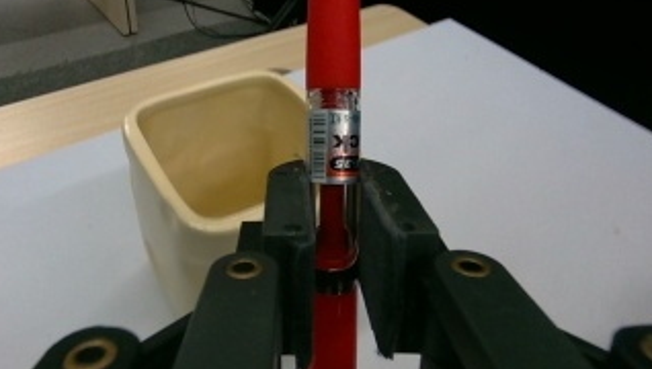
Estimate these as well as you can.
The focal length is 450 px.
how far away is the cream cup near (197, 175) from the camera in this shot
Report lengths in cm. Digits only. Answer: 23.3
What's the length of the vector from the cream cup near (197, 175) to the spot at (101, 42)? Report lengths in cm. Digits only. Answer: 161.9
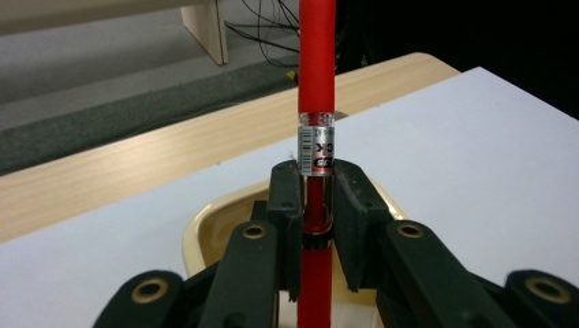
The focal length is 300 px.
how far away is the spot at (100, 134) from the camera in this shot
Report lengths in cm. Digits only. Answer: 125.1
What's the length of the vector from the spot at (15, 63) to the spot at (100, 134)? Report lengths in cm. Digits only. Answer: 82.8
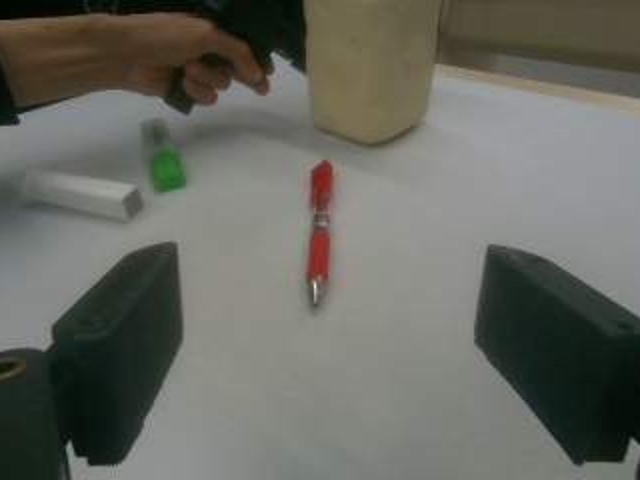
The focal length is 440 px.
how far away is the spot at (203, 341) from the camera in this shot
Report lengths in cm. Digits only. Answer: 20.8
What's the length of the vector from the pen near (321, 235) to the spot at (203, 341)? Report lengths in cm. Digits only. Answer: 8.9
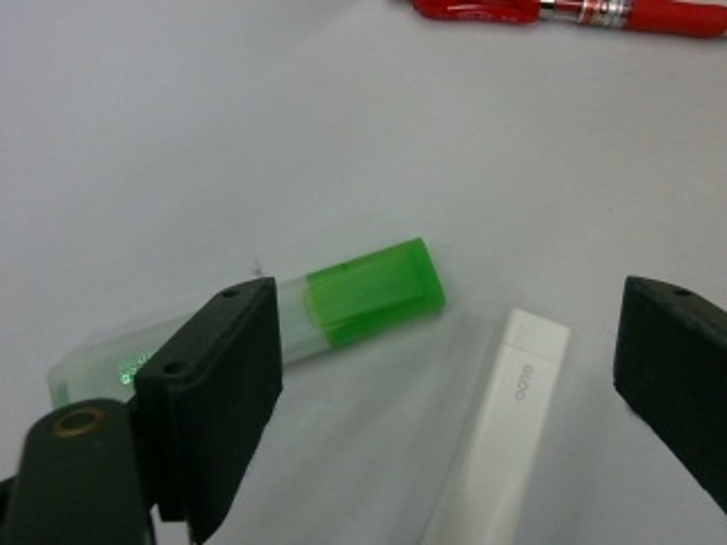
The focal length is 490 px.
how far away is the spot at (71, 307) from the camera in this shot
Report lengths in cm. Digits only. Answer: 17.1
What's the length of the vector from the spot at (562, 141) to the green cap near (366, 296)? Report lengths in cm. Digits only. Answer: 9.6
